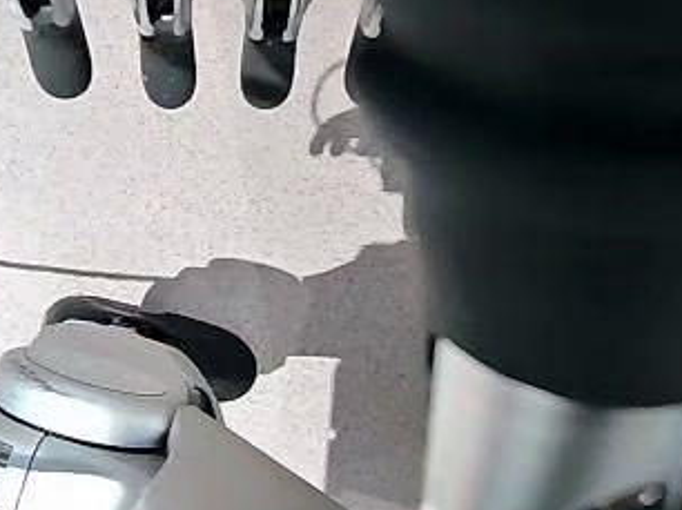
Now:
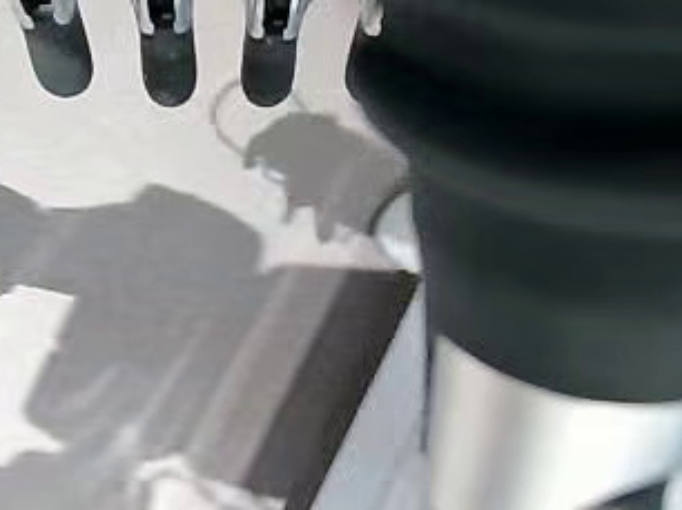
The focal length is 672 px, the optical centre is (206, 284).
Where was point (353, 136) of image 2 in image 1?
hidden
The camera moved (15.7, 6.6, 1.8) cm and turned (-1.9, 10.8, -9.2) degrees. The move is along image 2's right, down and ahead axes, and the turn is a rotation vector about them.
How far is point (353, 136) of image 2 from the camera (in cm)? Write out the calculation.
Same point in image 1: hidden, so can't triangulate
Estimated depth: about 78.1 cm
